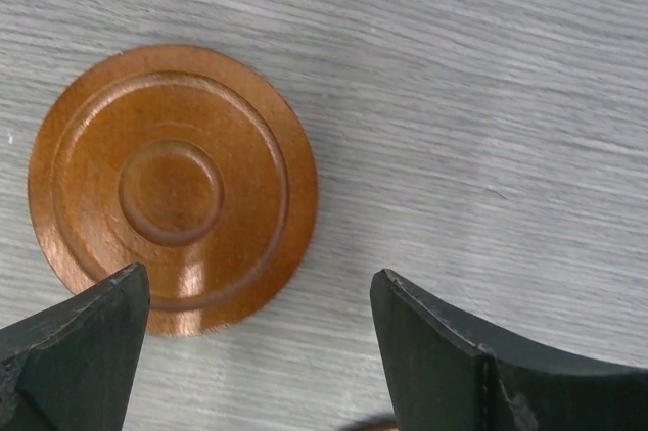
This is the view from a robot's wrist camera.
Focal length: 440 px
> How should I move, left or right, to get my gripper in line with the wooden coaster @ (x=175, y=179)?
left
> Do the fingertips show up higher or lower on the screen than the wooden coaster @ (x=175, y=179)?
lower
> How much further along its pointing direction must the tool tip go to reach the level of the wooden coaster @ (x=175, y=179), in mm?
approximately 41 mm
